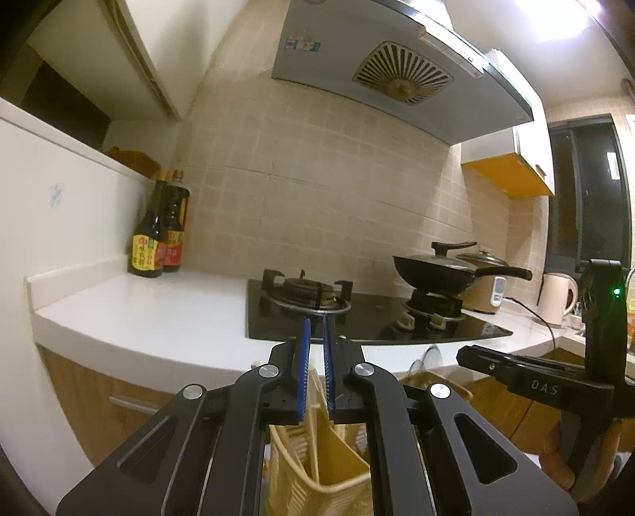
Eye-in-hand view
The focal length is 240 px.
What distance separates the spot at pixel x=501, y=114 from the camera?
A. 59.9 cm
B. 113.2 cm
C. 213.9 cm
A
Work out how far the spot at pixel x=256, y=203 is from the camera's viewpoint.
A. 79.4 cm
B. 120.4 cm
A
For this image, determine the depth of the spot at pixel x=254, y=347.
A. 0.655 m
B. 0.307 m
B
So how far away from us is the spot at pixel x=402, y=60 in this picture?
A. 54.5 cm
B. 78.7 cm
A
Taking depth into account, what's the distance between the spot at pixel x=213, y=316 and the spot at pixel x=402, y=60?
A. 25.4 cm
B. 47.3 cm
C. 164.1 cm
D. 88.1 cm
D
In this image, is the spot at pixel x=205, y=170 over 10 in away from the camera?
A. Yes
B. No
A
